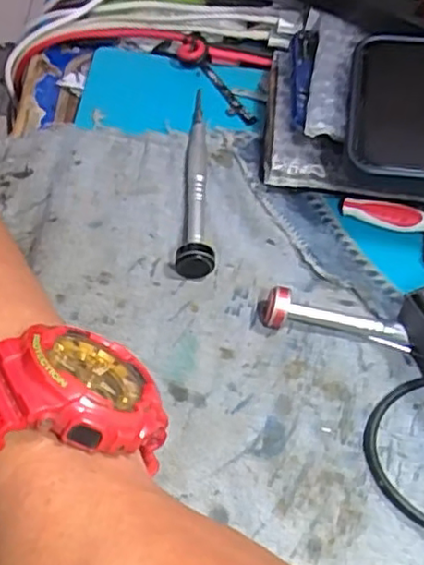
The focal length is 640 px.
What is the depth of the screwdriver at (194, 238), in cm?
31.3
